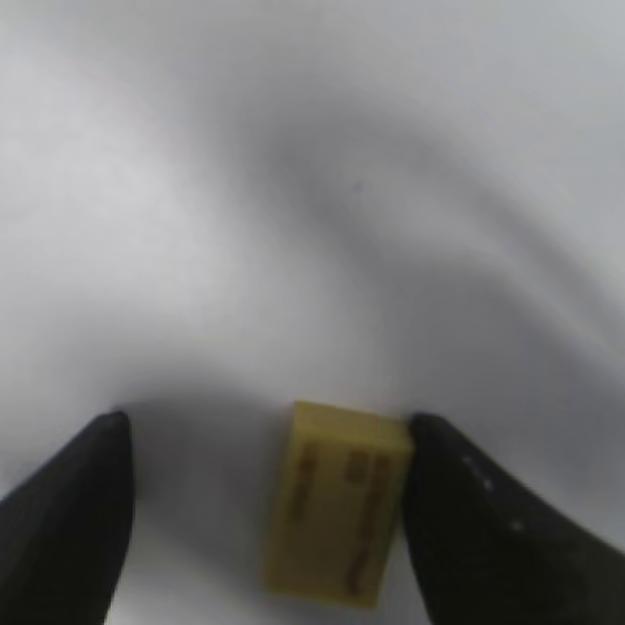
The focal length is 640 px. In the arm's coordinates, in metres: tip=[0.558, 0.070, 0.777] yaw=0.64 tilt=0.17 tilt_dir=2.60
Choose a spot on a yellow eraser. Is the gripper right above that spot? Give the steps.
Yellow eraser: at (340, 520)
Going straight down, the gripper lands at: (267, 471)
Gap right in the image ≈ 0.014 m
Gap up in the image ≈ -0.005 m
Image right, in the arm's axes = (cos(yaw), sin(yaw)) = (cos(0.64), sin(0.64)) = (0.802, 0.597)
Image up, in the arm's axes = (-sin(yaw), cos(yaw)) = (-0.597, 0.802)
Move = gap right * image right + gap up * image up = 0.014 * (0.802, 0.597) + (-0.005) * (-0.597, 0.802) = (0.014, 0.004) m
Target = tip + move = (0.558, 0.070) + (0.014, 0.004) = (0.572, 0.074) m
Length of the move = sqrt(0.014^2 + 0.004^2) = 0.015 m
Lined up (within 0.02 m)? 0.015 < 0.02, so yes
